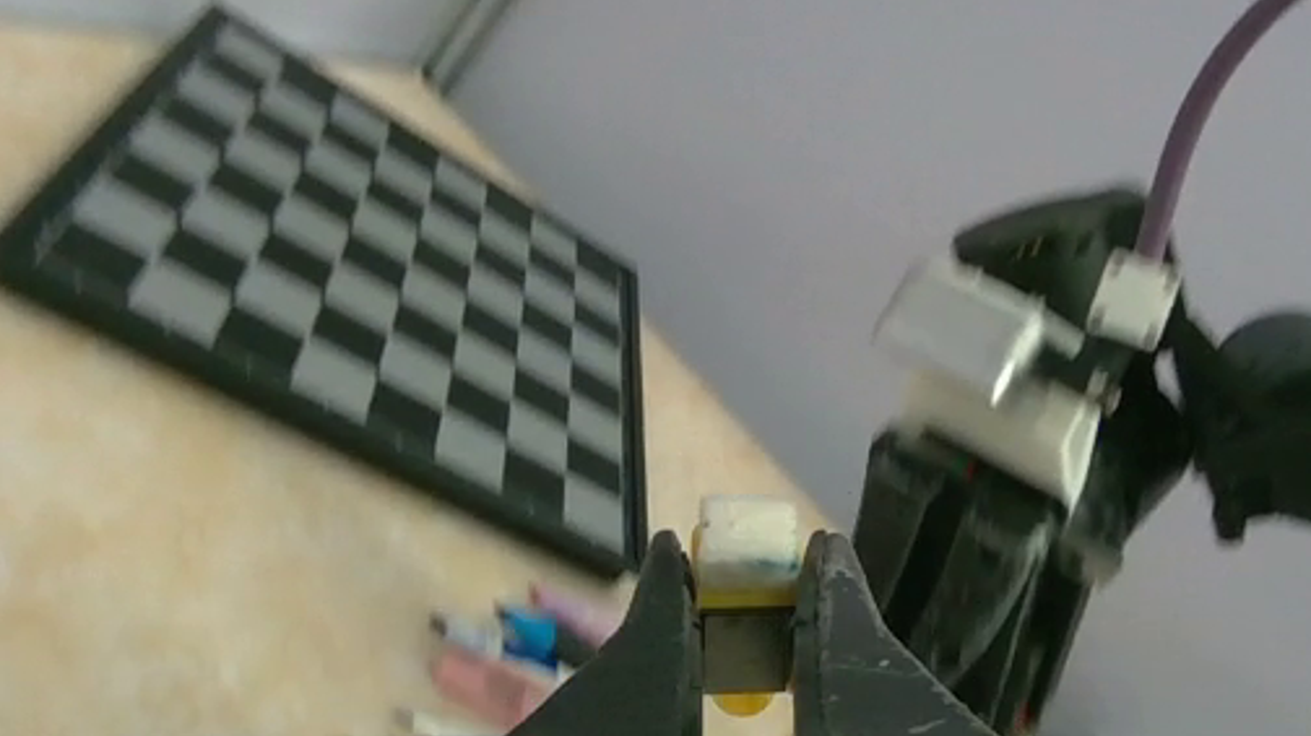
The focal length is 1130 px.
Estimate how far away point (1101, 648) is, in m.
0.801
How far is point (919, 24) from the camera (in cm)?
76.1
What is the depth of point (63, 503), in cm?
39.9
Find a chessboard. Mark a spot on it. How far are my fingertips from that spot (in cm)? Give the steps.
Where the fingertips would meet: at (762, 557), depth ≈ 14.9 cm
Chessboard: at (258, 230), depth ≈ 54.9 cm
Forward = object depth - fingertip depth = 54.9 - 14.9 = 40.0 cm
Right of the fingertips ≈ -24.7 cm
Down from the fingertips ≈ -10.8 cm
Straight-line distance = sqrt(forward^2 + right^2 + down^2) = sqrt(40.0^2 + (-24.7)^2 + (-10.8)^2) = 48.2 cm
